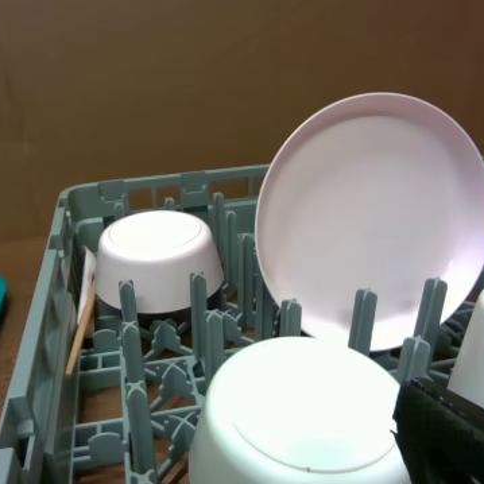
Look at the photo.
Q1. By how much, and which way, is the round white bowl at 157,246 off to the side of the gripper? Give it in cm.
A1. Probably 3 cm left.

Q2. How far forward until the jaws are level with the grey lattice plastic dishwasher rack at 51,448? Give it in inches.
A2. Close to 4 in.

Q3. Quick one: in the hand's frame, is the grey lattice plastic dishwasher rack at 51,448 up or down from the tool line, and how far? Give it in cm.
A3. Go 12 cm down.

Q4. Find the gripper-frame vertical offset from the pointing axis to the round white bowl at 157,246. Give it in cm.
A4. The gripper should go 8 cm down.

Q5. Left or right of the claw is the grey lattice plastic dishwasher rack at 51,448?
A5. Left, as far as I can tell.

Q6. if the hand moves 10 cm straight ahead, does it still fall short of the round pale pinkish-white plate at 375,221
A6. yes

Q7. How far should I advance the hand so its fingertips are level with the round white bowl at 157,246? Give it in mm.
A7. Still 245 mm.

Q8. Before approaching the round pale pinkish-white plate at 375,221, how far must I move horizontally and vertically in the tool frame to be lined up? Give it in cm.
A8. Shift 14 cm right and 5 cm down.

